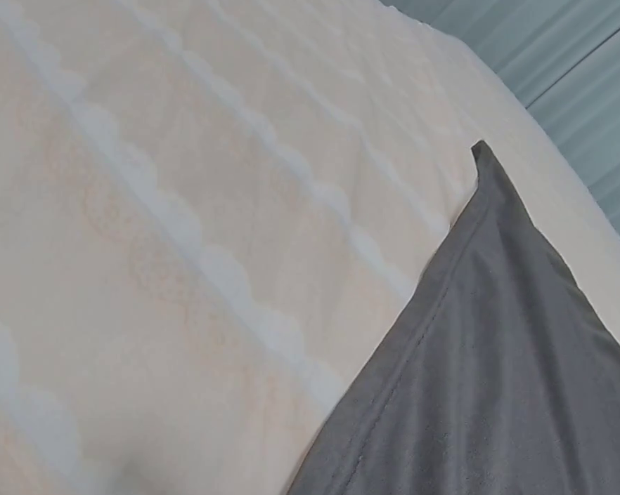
In the actual world, pixel (543, 481) is how far from pixel (230, 390) (inches)? A rough figure will do. Answer: 7 inches
How far away from the viewer does pixel (575, 405) sit (inches)? A rough figure will do. Answer: 8 inches
Of pixel (247, 149) and pixel (230, 390), which lies nearer to the camera? Answer: pixel (230, 390)
